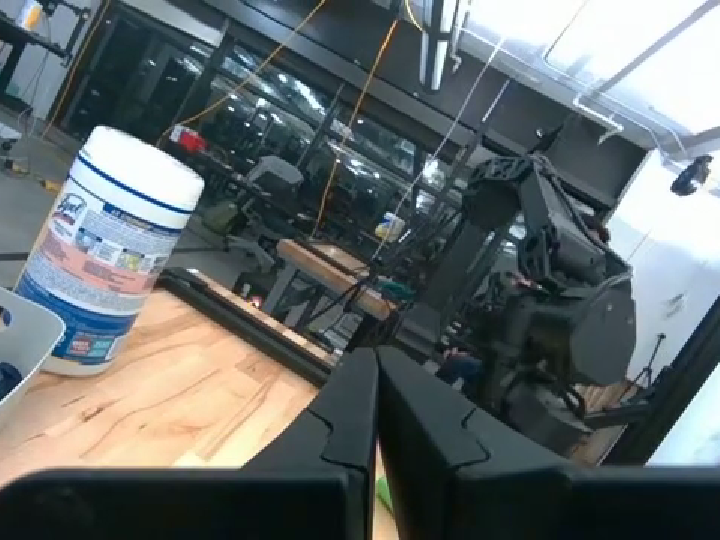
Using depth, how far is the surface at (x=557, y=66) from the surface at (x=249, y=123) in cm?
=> 259cm
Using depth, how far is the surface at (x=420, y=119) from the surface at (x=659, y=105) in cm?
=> 178cm
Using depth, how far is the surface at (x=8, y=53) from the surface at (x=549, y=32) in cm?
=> 399cm
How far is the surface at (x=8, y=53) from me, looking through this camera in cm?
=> 347cm
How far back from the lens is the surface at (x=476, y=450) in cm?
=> 6cm
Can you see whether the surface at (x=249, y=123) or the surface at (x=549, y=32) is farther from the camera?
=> the surface at (x=249, y=123)
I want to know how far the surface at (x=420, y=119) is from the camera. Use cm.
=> 417cm
